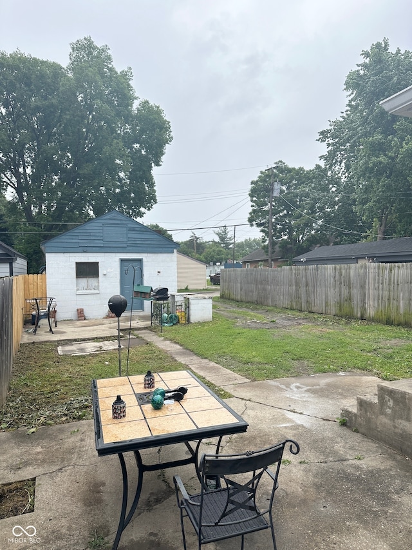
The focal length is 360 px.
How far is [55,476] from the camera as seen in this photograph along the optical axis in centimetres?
320

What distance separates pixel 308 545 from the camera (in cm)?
232

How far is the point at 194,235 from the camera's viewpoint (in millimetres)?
75625

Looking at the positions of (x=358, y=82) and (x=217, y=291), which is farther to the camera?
(x=217, y=291)

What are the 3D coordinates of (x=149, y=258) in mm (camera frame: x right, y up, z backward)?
(-2410, 716, -15367)

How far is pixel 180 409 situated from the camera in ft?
9.61

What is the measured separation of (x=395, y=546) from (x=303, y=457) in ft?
3.91

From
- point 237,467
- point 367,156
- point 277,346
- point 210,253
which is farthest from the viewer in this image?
point 210,253

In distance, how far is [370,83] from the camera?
74.8 feet

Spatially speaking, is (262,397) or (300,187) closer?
(262,397)

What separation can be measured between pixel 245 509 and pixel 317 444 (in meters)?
1.74

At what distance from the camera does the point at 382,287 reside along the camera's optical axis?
11.3 meters

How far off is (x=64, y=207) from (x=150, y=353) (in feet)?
66.1

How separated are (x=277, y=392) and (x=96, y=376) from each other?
3.10 meters

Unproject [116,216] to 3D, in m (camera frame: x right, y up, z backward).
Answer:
(-3.68, 2.39, -14.82)

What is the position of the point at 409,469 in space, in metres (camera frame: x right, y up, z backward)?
(1.83, -1.74, -3.22)

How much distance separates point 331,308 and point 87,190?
19.1m

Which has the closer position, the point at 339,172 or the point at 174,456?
the point at 174,456

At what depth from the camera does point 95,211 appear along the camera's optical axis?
2667cm

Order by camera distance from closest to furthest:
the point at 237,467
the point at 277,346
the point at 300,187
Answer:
the point at 237,467 < the point at 277,346 < the point at 300,187

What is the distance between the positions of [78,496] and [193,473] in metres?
0.98

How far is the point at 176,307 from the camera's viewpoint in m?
12.8

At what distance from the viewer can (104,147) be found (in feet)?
80.3
